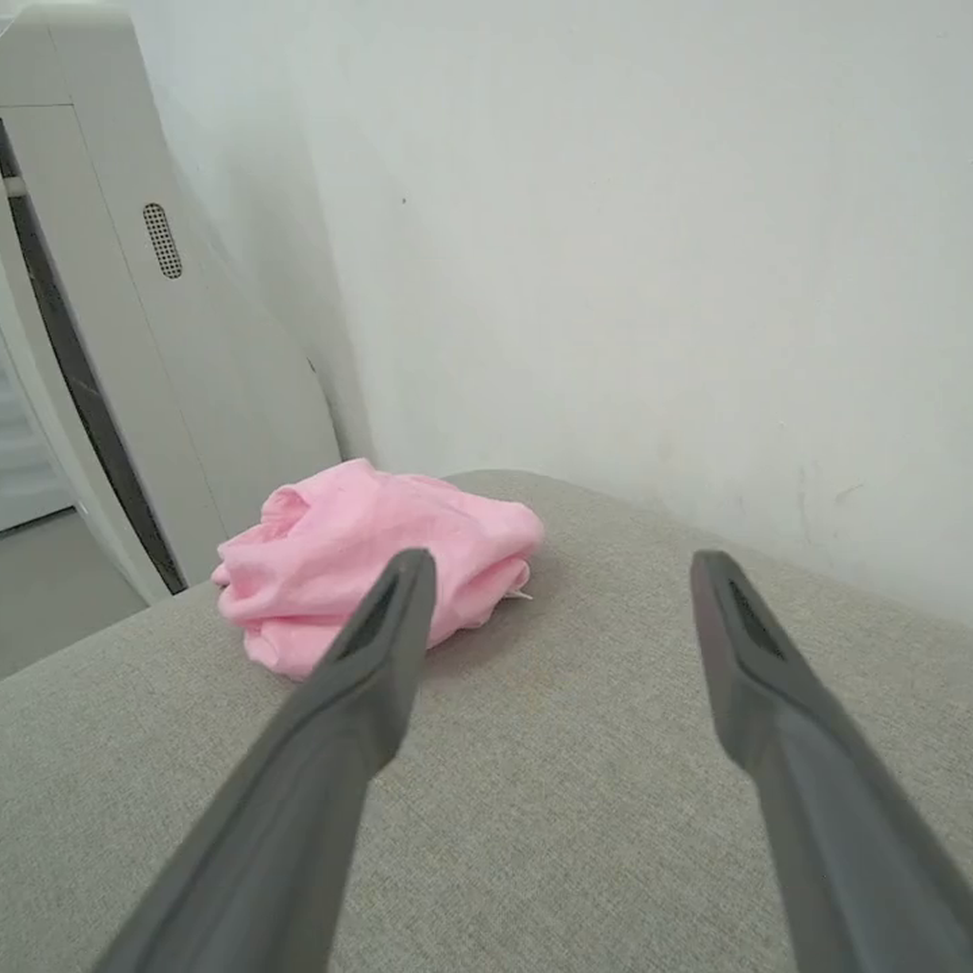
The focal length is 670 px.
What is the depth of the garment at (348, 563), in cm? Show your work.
True size ≈ 17.6 cm
Opposite edges: (221, 595), (537, 517)
Size in pixels = √((537 − 221)² + (595 − 517)²) = 325 px
Depth = focal length × true size ÷ size in pixels = 670 × 17.6 ÷ 325 = 36.3 cm
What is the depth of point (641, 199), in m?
0.561
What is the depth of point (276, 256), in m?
1.069
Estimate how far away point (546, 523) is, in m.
0.495
